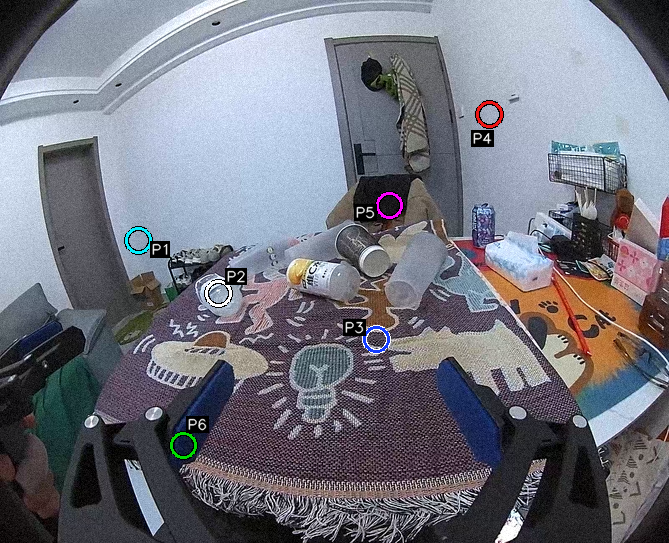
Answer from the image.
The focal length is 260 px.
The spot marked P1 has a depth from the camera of 2120 millimeters.
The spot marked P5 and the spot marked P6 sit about 1171 millimeters from each other.
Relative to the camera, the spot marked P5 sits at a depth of 1112 millimeters.
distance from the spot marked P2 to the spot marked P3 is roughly 290 millimeters
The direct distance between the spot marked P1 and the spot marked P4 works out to 3205 millimeters.
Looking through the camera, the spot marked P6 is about 62 millimeters away.
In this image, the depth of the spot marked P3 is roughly 342 millimeters.
